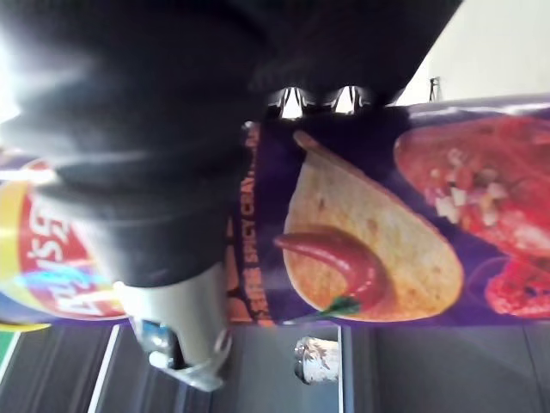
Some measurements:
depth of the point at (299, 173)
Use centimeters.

7.6

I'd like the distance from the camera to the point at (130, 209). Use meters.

0.051

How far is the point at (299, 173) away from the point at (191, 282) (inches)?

1.7

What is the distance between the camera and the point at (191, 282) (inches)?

2.5

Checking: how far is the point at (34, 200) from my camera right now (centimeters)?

7.9

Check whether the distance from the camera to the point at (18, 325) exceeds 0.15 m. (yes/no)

no

